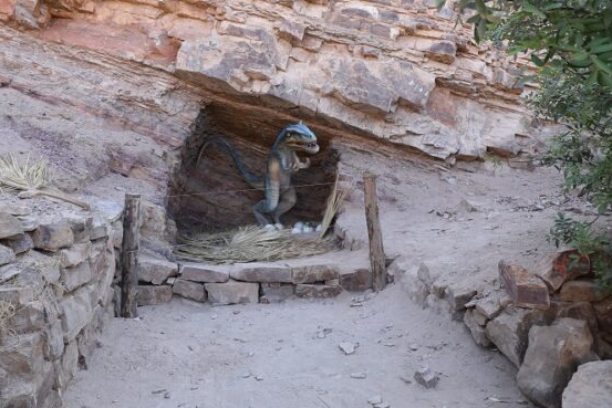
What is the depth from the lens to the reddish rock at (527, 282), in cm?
367.2
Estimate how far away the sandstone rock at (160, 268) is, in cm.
536.7
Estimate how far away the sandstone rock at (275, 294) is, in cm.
564.8
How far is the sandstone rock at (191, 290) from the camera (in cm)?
543.0
